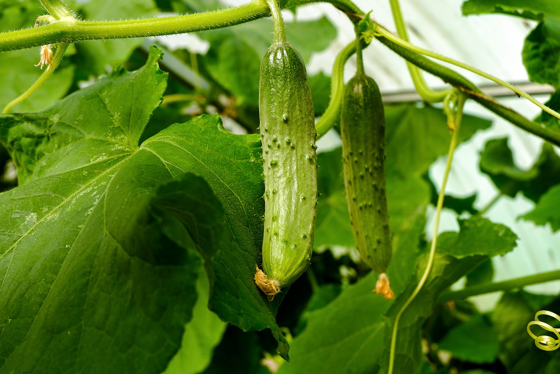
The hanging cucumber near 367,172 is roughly 0.020 meters across.
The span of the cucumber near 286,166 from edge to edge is 0.023 meters.
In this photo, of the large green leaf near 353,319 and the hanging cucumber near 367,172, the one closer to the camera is the hanging cucumber.
